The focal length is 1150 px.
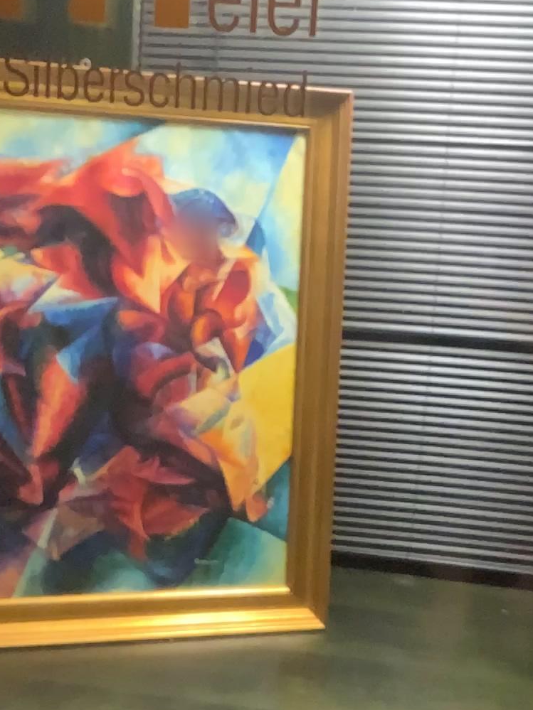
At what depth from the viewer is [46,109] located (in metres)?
1.34

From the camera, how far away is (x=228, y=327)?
1.65 meters

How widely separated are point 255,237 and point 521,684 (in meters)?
0.81

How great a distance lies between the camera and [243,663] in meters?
1.78

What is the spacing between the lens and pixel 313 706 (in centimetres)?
167

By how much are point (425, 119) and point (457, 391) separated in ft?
1.98

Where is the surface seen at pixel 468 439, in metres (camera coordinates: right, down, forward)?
(0.32, 0.13, 1.81)

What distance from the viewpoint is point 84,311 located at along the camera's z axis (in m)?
1.71

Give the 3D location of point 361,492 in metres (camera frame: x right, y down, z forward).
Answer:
(0.15, 0.22, 1.83)

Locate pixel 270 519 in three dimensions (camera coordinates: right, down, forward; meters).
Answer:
(0.01, 0.25, 1.74)

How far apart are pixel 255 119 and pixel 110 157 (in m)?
0.57

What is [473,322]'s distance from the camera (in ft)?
4.42

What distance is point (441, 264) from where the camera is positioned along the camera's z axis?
1.31 metres

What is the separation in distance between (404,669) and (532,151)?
896 millimetres

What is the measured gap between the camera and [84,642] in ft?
5.17

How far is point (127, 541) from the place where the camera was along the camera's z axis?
184cm
